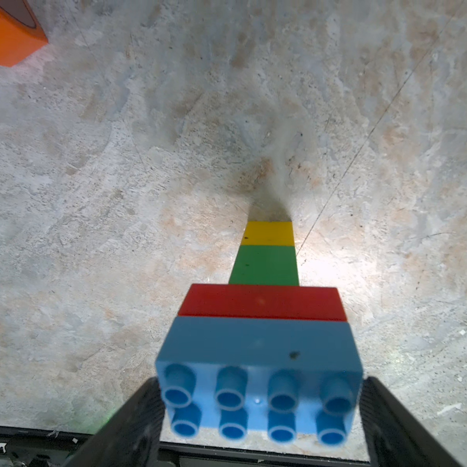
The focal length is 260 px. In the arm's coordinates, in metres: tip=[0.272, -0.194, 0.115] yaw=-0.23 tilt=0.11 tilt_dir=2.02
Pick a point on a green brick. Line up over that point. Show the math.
Green brick: at (264, 265)
Going straight down, the gripper lands at: (261, 387)
Offset right in the image ≈ -0.002 m
Offset up in the image ≈ 0.021 m
Image right, in the arm's axes = (cos(yaw), sin(yaw)) = (cos(-0.23), sin(-0.23)) = (0.974, -0.228)
Image up, in the arm's axes = (-sin(yaw), cos(yaw)) = (0.228, 0.974)
Move = offset right × image right + offset up × image up = -0.002 × (0.974, -0.228) + 0.021 × (0.228, 0.974) = (0.003, 0.021) m
Goal = tip + move = (0.272, -0.194) + (0.003, 0.021) = (0.275, -0.173) m
Distance to move = √(0.003² + 0.021²) = 0.021 m
Lined up before moving (within 0.02 m)? 0.021 ≥ 0.02, so no
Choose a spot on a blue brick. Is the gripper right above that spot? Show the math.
Blue brick: at (293, 360)
Going straight down, the gripper lands at: (261, 387)
Offset right in the image ≈ 0.011 m
Offset up in the image ≈ 0.021 m
Image right, in the arm's axes = (cos(yaw), sin(yaw)) = (cos(-0.23), sin(-0.23)) = (0.974, -0.228)
Image up, in the arm's axes = (-sin(yaw), cos(yaw)) = (0.228, 0.974)
Move = offset right × image right + offset up × image up = 0.011 × (0.974, -0.228) + 0.021 × (0.228, 0.974) = (0.016, 0.018) m
Goal = tip + move = (0.272, -0.194) + (0.016, 0.018) = (0.288, -0.176) m
Distance to move = √(0.016² + 0.018²) = 0.024 m
Lined up (within 0.02 m)? 0.024 ≥ 0.02, so no
